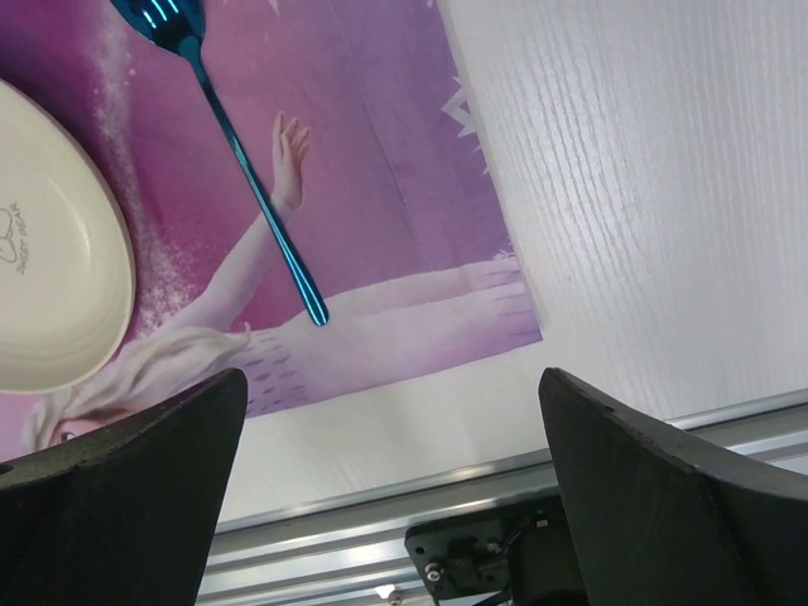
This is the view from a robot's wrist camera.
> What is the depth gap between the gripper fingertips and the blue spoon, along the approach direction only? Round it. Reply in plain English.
The approach-axis offset between the TCP and the blue spoon is 16 cm.
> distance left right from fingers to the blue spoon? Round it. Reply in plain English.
Taken left-right from the claw, the blue spoon is located 10 cm left.
